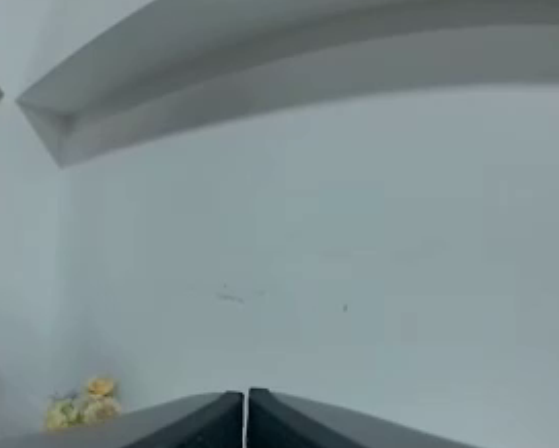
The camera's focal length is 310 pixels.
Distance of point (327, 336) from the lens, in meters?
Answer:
0.399
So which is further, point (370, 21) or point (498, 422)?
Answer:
point (370, 21)
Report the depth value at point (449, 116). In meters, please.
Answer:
0.374
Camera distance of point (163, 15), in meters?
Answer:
0.436
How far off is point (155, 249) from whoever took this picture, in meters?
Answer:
0.545
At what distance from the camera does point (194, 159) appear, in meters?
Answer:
0.532
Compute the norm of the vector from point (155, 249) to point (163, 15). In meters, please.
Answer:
0.407
